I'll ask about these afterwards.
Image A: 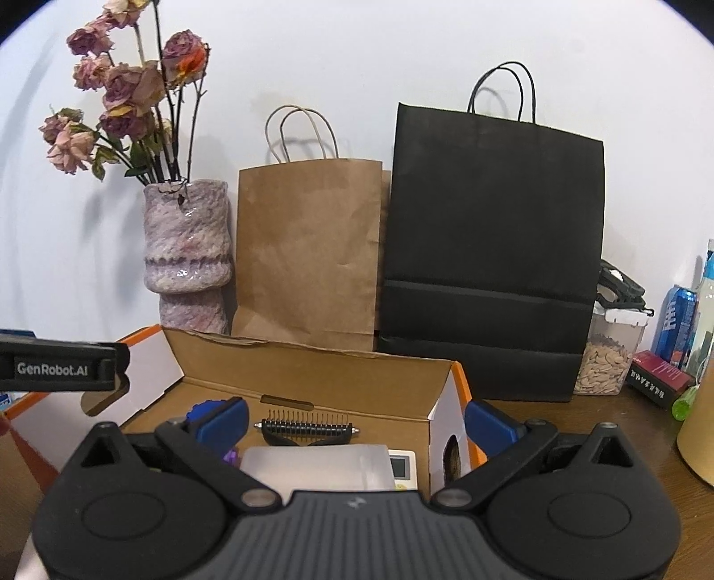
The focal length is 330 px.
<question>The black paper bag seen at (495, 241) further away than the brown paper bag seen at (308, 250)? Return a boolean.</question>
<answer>false</answer>
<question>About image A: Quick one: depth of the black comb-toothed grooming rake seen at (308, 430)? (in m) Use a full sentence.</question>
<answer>The camera depth at the black comb-toothed grooming rake seen at (308, 430) is 0.270 metres.</answer>
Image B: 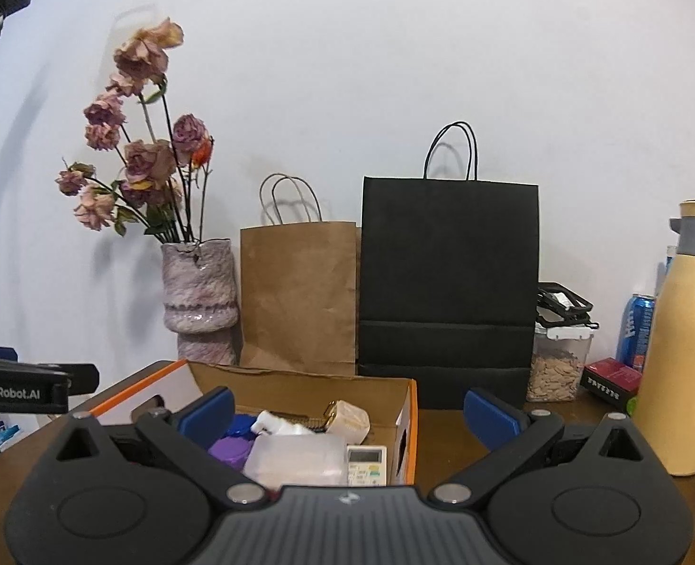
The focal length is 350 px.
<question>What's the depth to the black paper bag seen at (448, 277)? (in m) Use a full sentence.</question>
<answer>The black paper bag seen at (448, 277) has a depth from the camera of 0.467 metres.</answer>
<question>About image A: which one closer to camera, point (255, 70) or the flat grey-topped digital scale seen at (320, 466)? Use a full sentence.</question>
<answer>Of the flat grey-topped digital scale seen at (320, 466) and point (255, 70), the one nearer the lens is the flat grey-topped digital scale seen at (320, 466).</answer>
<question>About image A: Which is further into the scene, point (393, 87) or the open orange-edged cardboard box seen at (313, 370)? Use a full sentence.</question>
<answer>Of the pair point (393, 87) and the open orange-edged cardboard box seen at (313, 370), the one farther out is point (393, 87).</answer>
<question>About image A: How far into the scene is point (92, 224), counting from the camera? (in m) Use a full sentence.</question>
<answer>Relative to the camera, point (92, 224) sits at a depth of 0.521 metres.</answer>
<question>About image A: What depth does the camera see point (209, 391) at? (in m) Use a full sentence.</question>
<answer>The z-distance from the camera to point (209, 391) is 0.343 metres.</answer>
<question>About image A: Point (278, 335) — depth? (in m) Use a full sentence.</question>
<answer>Point (278, 335) has a depth from the camera of 0.431 metres.</answer>
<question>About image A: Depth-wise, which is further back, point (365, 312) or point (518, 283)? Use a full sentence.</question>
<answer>Of the two, point (365, 312) and point (518, 283), the farther is point (365, 312).</answer>
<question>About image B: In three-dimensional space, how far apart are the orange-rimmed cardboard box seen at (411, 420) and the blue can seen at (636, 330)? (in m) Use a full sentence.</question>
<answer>The actual distance between the orange-rimmed cardboard box seen at (411, 420) and the blue can seen at (636, 330) is close to 0.496 metres.</answer>
